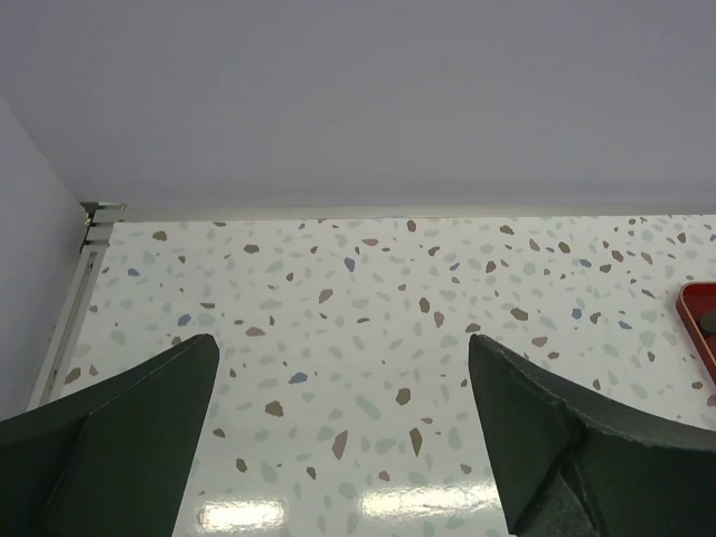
Input: Which is closer to where the photo was taken from, the surface at <544, 160> or the surface at <681, 439>? Reply in plain English.
Output: Between the surface at <544, 160> and the surface at <681, 439>, the lens is nearest to the surface at <681, 439>.
Input: Does the surface at <150, 293> fall at a range of less than 30 centimeters from the camera? (Y/N)
Output: N.
Input: distance camera the surface at <266, 430>
Use centimetres. Round it. Reply in plain English.
Output: The surface at <266, 430> lies at roughly 42 centimeters from the camera.
Input: What is the distance between the camera and the surface at <66, 187> (centimetres)? Round it. Reply in plain English.
Output: The distance between the camera and the surface at <66, 187> comes out to 55 centimeters.
Input: Work out how much farther the surface at <87, 270> lies from the camera than the surface at <521, 30> does. Use centimetres. Round it. Reply in plain English.
Output: From the camera, the surface at <87, 270> is more distant than the surface at <521, 30> by 10 centimeters.
Input: how far the surface at <266, 430> from the surface at <150, 293>
Use centimetres. Round it. Reply in plain English.
Output: The 3D distance between the surface at <266, 430> and the surface at <150, 293> comes to 21 centimeters.
Input: Distance of the surface at <521, 30> relative to the surface at <87, 270> (centimetres)? Round it. Reply in plain English.
Output: The distance from the surface at <87, 270> to the surface at <521, 30> is 54 centimeters.
